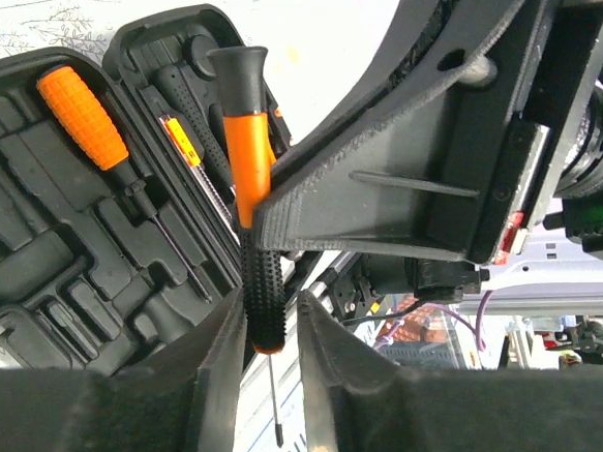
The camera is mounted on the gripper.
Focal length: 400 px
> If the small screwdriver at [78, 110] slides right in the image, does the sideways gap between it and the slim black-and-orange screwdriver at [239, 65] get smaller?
yes
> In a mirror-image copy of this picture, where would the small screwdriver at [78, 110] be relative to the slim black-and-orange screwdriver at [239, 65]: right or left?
right
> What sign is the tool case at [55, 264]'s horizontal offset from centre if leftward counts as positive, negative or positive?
positive
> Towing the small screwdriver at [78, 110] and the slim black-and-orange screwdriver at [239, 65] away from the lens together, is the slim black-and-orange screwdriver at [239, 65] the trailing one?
yes
